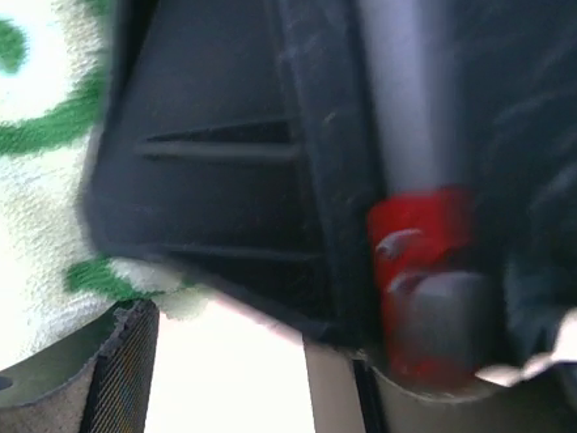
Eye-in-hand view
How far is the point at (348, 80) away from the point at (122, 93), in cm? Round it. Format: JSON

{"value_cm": 5}

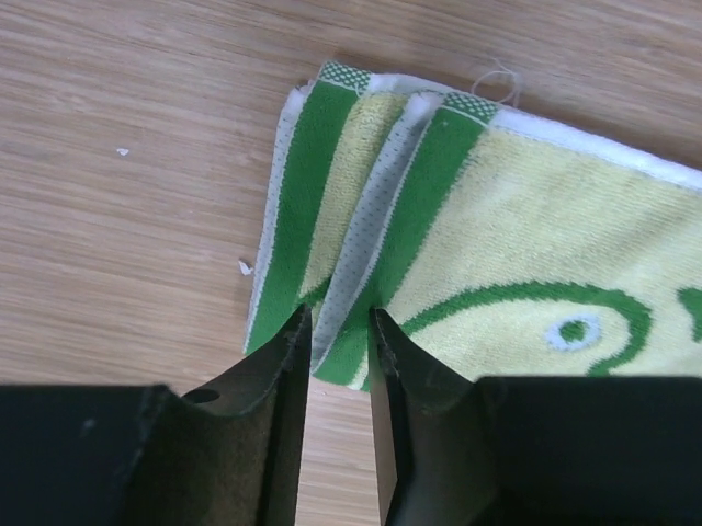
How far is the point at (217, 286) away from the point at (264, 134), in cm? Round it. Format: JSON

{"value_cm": 7}

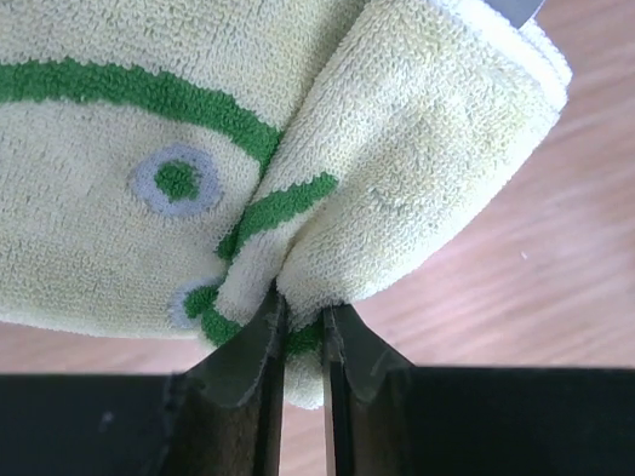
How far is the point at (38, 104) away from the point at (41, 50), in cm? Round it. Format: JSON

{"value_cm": 1}

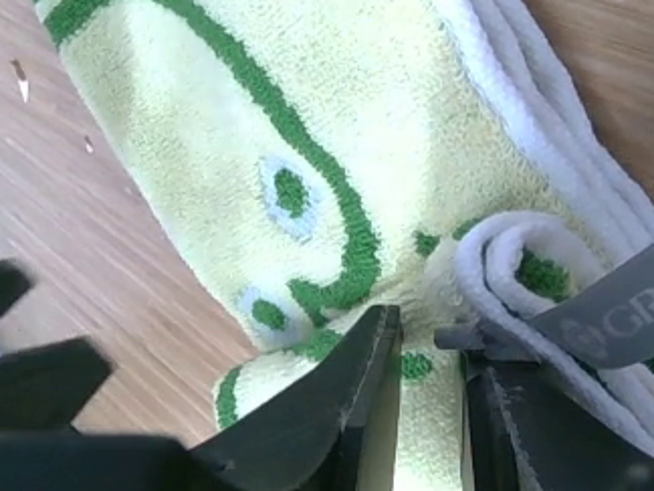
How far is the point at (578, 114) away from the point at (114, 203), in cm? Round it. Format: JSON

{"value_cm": 21}

